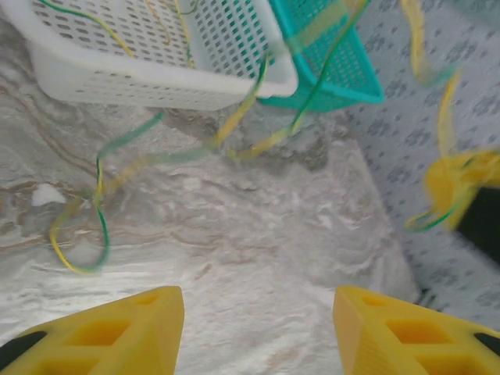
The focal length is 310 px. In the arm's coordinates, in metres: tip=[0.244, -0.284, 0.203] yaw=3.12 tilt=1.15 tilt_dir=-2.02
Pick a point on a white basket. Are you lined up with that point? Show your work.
White basket: pixel (80, 66)
Going straight down, the gripper lands at: (79, 338)
Gap right in the picture ≈ -0.065 m
Gap up in the picture ≈ 0.133 m
Picture right, in the arm's axes = (cos(yaw), sin(yaw)) = (cos(3.12), sin(3.12)) = (-1.000, 0.022)
Picture up, in the arm's axes = (-sin(yaw), cos(yaw)) = (-0.022, -1.000)
Move = gap right × picture right + gap up × picture up = -0.065 × (-1.000, 0.022) + 0.133 × (-0.022, -1.000) = (0.062, -0.134) m
Goal = tip + move = (0.244, -0.284) + (0.062, -0.134) = (0.306, -0.418) m
Distance to move = √(0.062² + (-0.134)²) = 0.148 m
Lined up (within 0.02 m)? 0.148 ≥ 0.02, so no
